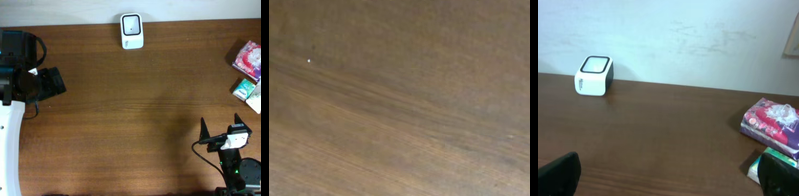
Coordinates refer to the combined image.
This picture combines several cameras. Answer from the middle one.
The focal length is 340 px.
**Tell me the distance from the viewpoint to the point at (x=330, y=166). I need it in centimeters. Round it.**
It's roughly 37 cm from the lens.

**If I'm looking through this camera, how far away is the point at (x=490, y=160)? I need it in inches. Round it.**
Its depth is about 16 in.

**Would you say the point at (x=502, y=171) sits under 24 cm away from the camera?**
no

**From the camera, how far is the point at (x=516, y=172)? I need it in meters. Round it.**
The point at (x=516, y=172) sits about 0.40 m away.

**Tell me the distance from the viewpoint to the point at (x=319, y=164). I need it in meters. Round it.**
About 0.37 m from the camera.

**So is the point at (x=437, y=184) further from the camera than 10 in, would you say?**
yes

